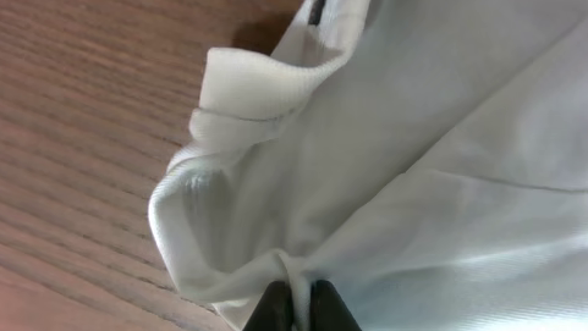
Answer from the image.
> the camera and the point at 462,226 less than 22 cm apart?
yep
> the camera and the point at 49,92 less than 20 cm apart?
yep
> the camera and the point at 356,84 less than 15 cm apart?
yep
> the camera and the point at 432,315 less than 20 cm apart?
yep
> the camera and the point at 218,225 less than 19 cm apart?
yep
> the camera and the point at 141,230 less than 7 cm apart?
nope
